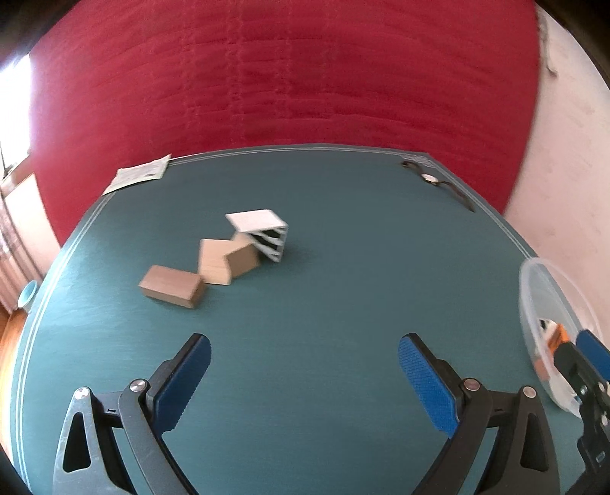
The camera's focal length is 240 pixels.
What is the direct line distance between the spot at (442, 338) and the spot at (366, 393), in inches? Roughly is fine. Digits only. 3
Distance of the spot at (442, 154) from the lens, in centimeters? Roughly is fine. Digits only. 52
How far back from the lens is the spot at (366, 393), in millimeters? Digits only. 141
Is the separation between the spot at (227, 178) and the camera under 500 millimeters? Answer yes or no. yes
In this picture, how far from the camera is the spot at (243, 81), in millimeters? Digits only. 361
